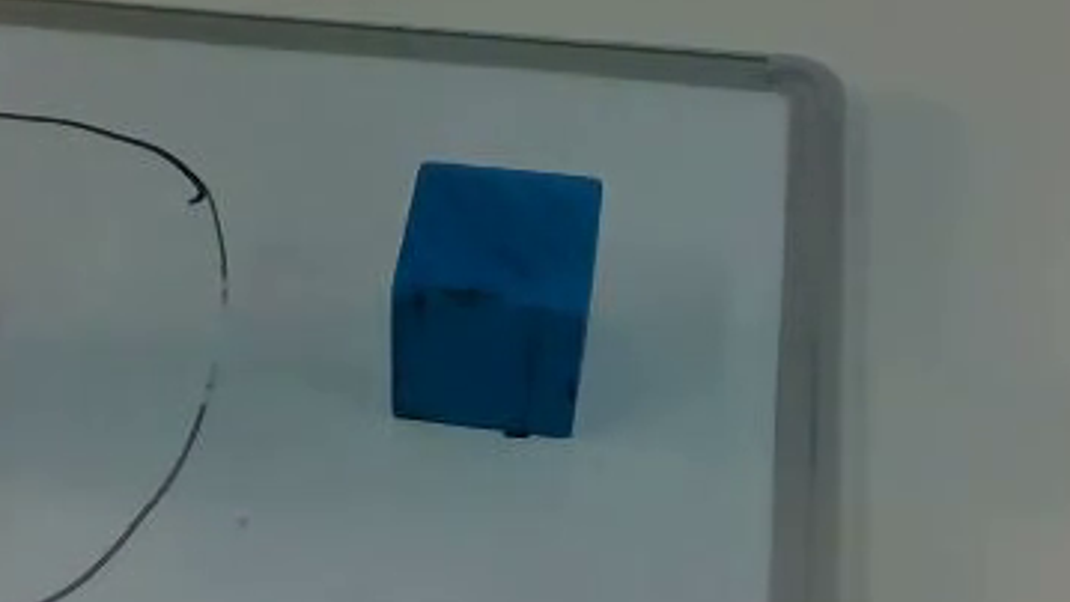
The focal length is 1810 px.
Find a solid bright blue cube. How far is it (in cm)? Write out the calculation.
Position in the image: (502, 299)
Edge pixels: (472, 428), (509, 171)
Apparent span = sqrt((509 - 472)^2 + (428 - 171)^2) = 260 px
Actual span: about 6.9 cm
Distance = focal length * actual span / apparent span = 1810 * 6.9 / 260 = 48.0 cm
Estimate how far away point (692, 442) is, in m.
0.487
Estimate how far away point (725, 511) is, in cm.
47.2
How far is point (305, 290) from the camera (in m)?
0.526
